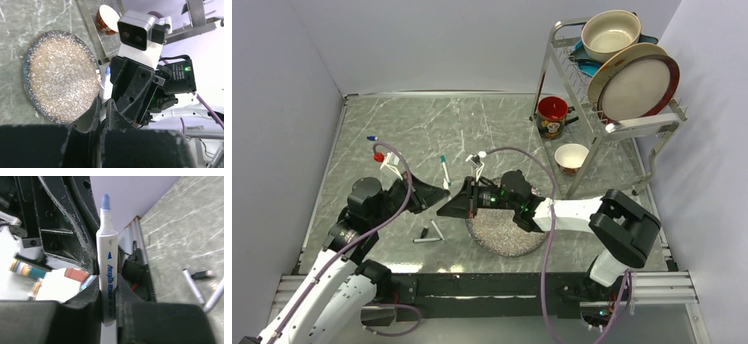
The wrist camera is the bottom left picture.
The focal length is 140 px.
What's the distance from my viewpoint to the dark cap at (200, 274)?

26.3 cm or so.

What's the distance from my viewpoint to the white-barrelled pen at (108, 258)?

8.7 cm or so.

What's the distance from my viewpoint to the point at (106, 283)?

9.7 cm or so.

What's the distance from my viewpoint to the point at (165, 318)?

3.1 cm or so.

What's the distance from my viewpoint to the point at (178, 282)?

31.3 cm or so.

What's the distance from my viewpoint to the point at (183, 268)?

31.4 cm or so.

